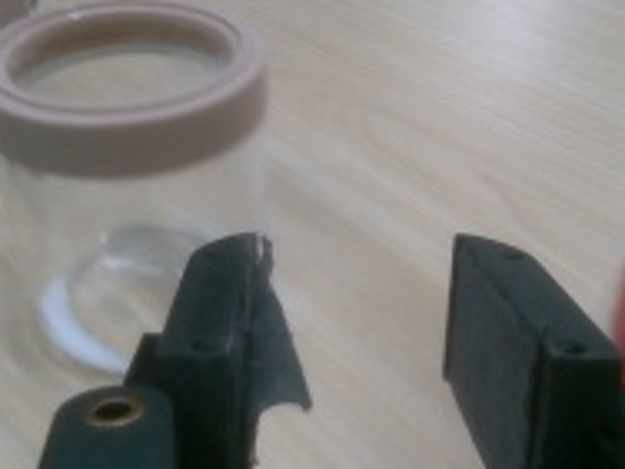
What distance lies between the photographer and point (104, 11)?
0.214m

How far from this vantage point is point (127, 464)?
0.061 meters

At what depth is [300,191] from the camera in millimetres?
310

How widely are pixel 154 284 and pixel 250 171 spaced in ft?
0.141

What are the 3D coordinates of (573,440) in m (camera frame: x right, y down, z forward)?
(0.026, 0.021, 0.074)

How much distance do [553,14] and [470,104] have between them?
14.2cm

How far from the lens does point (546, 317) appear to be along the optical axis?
79 mm

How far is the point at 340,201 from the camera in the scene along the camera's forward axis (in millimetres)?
305

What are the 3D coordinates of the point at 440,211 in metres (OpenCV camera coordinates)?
(0.053, -0.010, 0.302)

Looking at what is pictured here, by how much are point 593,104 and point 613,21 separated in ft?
0.385

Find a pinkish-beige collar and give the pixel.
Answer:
(121, 84)

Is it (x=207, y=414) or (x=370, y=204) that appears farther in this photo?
(x=370, y=204)

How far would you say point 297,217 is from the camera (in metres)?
0.294

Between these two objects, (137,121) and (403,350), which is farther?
(403,350)

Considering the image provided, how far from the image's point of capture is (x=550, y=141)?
1.136 ft

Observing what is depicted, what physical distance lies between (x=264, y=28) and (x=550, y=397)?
0.397m

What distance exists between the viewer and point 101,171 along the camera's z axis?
0.176 metres

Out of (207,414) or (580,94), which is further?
(580,94)
